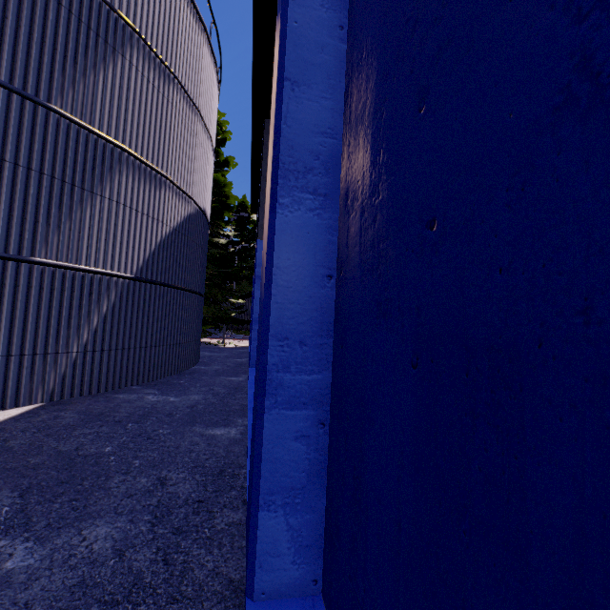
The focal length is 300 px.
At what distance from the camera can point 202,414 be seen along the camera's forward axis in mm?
5914

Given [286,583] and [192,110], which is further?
[192,110]

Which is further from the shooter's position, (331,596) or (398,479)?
(331,596)

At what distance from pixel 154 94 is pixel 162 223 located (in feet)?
11.3

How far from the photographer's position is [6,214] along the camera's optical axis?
5.59 meters

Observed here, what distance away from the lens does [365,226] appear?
1658 mm

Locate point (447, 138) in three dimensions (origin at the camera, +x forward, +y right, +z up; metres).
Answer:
(0.98, 0.46, 0.53)

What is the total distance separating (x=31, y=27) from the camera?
587 centimetres

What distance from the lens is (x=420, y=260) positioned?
1.09 meters

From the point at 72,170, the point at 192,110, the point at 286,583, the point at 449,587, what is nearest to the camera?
the point at 449,587

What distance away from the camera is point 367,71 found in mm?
1784

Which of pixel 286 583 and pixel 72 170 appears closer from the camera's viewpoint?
pixel 286 583

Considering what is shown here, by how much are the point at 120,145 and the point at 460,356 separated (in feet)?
29.8

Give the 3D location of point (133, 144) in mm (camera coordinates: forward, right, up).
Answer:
(7758, -4352, 4085)

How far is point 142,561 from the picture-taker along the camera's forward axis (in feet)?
7.54

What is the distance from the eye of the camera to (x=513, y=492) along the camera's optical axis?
2.19 feet

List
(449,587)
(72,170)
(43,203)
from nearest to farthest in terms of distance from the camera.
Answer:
(449,587) → (43,203) → (72,170)

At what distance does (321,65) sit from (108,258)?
6909 mm

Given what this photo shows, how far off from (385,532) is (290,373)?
3.47 ft

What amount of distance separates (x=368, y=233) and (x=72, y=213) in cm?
737

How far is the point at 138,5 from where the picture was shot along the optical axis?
776 centimetres

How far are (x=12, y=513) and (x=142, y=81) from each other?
30.9 ft

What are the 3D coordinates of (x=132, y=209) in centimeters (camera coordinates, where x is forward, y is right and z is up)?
(777, -440, 244)
